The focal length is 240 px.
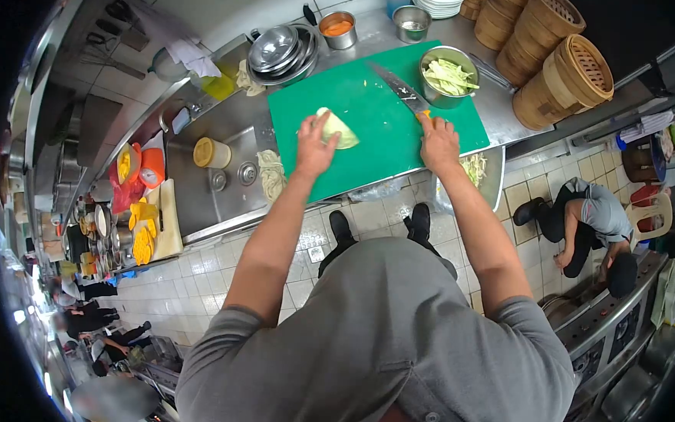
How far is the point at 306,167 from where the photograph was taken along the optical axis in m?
0.533

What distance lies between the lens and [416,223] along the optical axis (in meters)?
1.421

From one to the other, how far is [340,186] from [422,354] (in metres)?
0.506

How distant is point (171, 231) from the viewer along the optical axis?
2.626 ft

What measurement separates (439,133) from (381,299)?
1.347ft

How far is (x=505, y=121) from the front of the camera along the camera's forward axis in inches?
21.34

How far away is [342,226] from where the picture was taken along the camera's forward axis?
1507 mm

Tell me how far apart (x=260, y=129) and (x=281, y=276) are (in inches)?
21.26

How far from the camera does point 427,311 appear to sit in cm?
25.3

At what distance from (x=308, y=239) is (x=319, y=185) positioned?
0.979 m

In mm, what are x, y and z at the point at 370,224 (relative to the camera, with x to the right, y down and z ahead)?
(212, 88, 1494)

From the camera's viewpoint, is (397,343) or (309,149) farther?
(309,149)

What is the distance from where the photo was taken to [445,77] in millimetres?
482

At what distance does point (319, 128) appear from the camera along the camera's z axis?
53.7 centimetres

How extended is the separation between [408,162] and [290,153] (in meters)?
0.334

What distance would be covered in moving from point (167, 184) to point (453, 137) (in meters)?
1.064

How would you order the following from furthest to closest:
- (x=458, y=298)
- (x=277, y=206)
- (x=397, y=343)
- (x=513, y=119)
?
1. (x=513, y=119)
2. (x=277, y=206)
3. (x=458, y=298)
4. (x=397, y=343)

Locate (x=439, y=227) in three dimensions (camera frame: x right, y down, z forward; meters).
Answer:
(0.647, 0.106, 1.396)

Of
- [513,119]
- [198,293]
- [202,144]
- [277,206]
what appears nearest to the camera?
[277,206]

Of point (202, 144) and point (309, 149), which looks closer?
point (309, 149)

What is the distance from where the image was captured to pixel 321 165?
53.7cm

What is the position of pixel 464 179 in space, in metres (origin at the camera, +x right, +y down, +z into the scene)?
(0.265, -0.066, 0.441)
